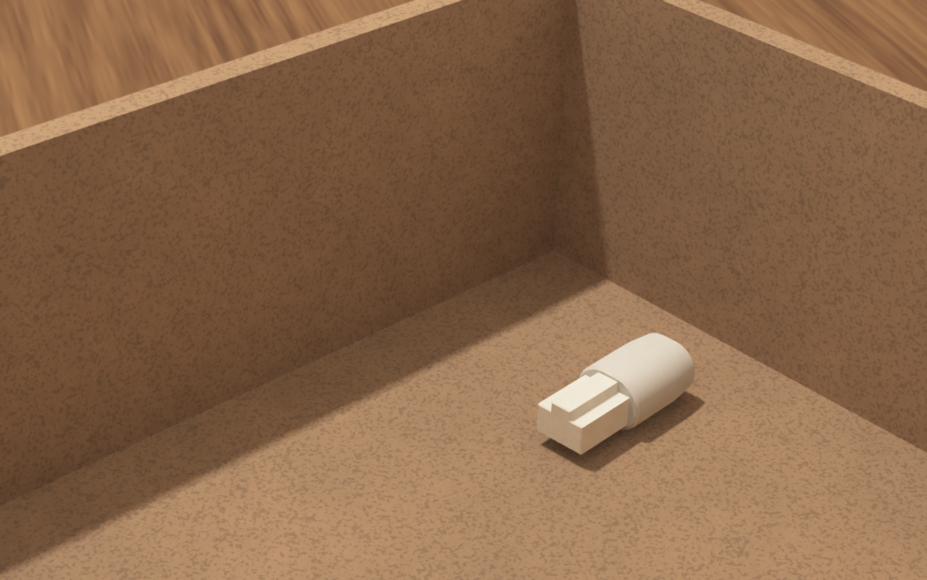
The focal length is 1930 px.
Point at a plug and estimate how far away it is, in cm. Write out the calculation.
Location: (617, 392)
Edges: (595, 362), (633, 426)
Apparent span = √((633 − 595)² + (426 − 362)²) = 74 px
Actual span ≈ 1.5 cm
Depth = focal length × actual span ÷ apparent span = 1930 × 1.5 ÷ 74 = 39.1 cm
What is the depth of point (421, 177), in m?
0.413
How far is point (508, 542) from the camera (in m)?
0.362
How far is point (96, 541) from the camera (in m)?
0.358
